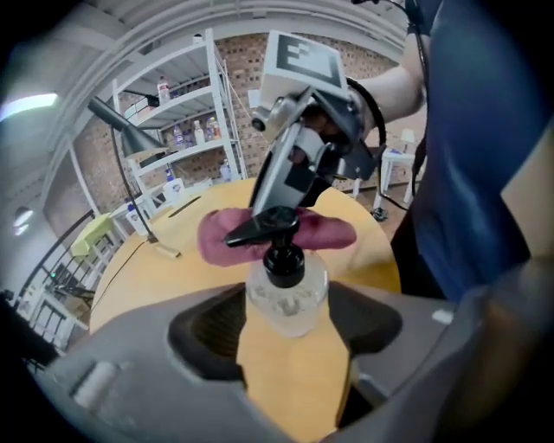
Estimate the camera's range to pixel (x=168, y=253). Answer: Looks like 0.265 metres.
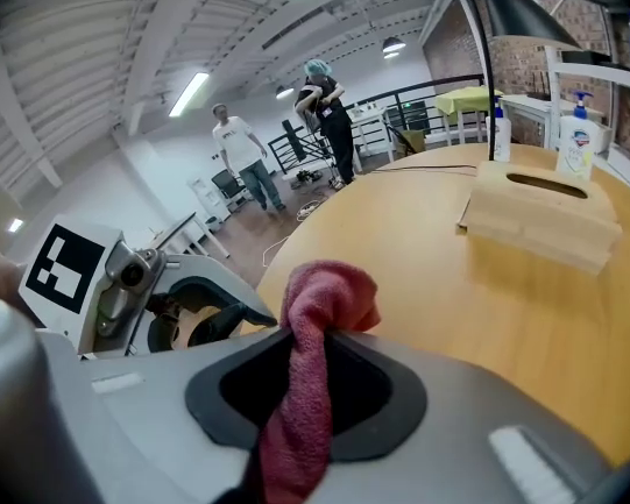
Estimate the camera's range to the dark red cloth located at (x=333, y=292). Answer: Looks like 0.104 metres.
